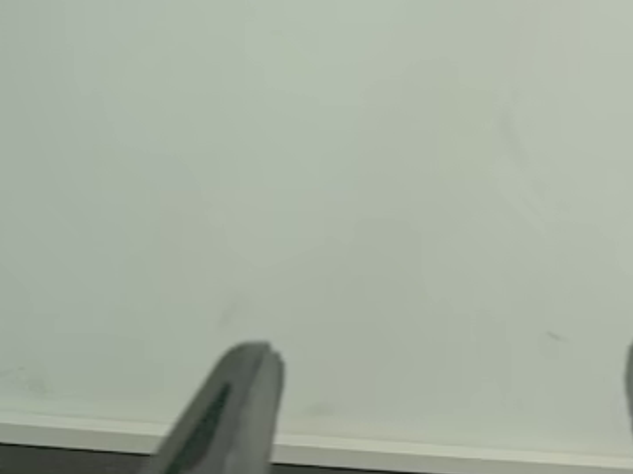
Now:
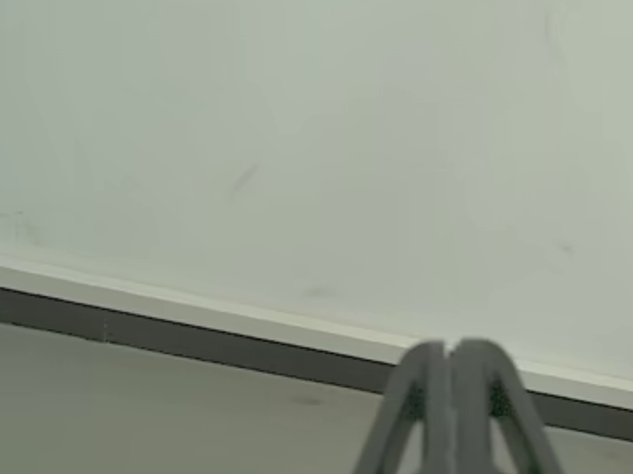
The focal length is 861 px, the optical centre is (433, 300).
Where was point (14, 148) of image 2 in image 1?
[9, 308]
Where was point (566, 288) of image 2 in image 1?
[562, 375]
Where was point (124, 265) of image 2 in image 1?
[126, 406]
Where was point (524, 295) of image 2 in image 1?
[522, 387]
